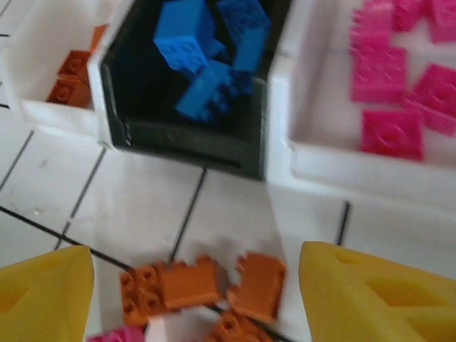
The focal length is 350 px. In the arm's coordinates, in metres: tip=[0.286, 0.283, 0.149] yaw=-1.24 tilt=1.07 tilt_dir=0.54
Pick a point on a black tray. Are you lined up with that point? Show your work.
Black tray: at (187, 145)
Where the gripper would land if lowered vertically: (270, 305)
Gap right in the image ≈ -0.040 m
Gap up in the image ≈ 0.099 m
Image right, in the arm's axes = (cos(yaw), sin(yaw)) = (cos(-1.24), sin(-1.24)) = (0.325, -0.946)
Image up, in the arm's axes = (-sin(yaw), cos(yaw)) = (0.946, 0.325)
Move = gap right × image right + gap up × image up = -0.040 × (0.325, -0.946) + 0.099 × (0.946, 0.325) = (0.081, 0.070) m
New position = tip + move = (0.286, 0.283) + (0.081, 0.070) = (0.367, 0.353) m
Distance to move = √(0.081² + 0.070²) = 0.107 m
Lined up (within 0.02 m)? 0.107 ≥ 0.02, so no
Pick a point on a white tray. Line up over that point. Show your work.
White tray: at (362, 184)
Where the gripper would land if lowered vertically: (270, 305)
Gap right in the image ≈ 0.057 m
Gap up in the image ≈ 0.053 m
Image right, in the arm's axes = (cos(yaw), sin(yaw)) = (cos(-1.24), sin(-1.24)) = (0.325, -0.946)
Image up, in the arm's axes = (-sin(yaw), cos(yaw)) = (0.946, 0.325)
Move = gap right × image right + gap up × image up = 0.057 × (0.325, -0.946) + 0.053 × (0.946, 0.325) = (0.069, -0.037) m
New position = tip + move = (0.286, 0.283) + (0.069, -0.037) = (0.355, 0.246) m
Distance to move = √(0.069² + (-0.037)²) = 0.078 m
Lined up already (within 0.02 m)? 0.078 ≥ 0.02, so no
